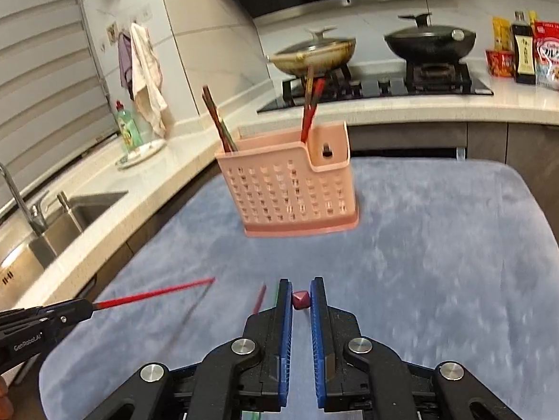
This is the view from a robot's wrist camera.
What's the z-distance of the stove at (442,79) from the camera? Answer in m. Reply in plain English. In camera coordinates, the stove at (442,79) has a depth of 0.821 meters.
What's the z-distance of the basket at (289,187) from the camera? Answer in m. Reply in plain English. In camera coordinates, the basket at (289,187) has a depth of 0.409 meters.
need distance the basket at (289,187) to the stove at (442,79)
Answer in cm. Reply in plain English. Straight-line distance, the basket at (289,187) to the stove at (442,79): 75.4 centimeters.
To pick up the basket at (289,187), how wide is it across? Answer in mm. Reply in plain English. The physical width of the basket at (289,187) comes out to 181 millimeters.
